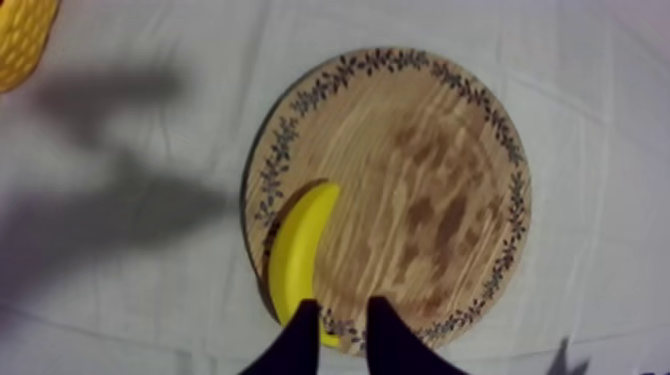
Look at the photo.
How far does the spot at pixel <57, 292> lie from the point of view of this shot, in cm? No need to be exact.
I'd say 30cm.

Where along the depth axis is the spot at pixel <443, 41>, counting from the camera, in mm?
It's 410mm away.

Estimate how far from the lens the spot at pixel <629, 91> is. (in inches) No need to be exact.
The depth is 20in.

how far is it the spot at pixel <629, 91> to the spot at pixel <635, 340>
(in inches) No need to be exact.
Estimated: 19in.

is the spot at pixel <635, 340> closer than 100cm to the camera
yes

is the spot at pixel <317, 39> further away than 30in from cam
no

